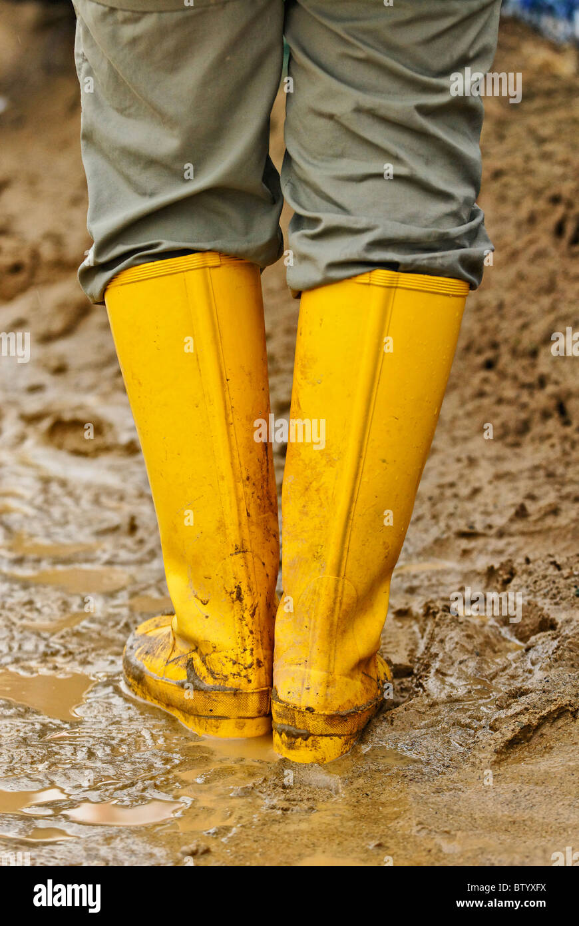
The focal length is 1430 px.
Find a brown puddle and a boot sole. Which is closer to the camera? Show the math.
Brown puddle: pixel (123, 813), depth ≈ 99.0 cm
Boot sole: pixel (201, 704), depth ≈ 110.6 cm
Comparison: 99.0 < 110.6
Closer: brown puddle
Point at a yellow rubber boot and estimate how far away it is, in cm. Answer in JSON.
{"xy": [353, 491], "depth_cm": 103.1}
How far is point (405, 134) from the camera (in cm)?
98.7
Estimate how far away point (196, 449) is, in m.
1.057
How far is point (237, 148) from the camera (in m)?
1.011
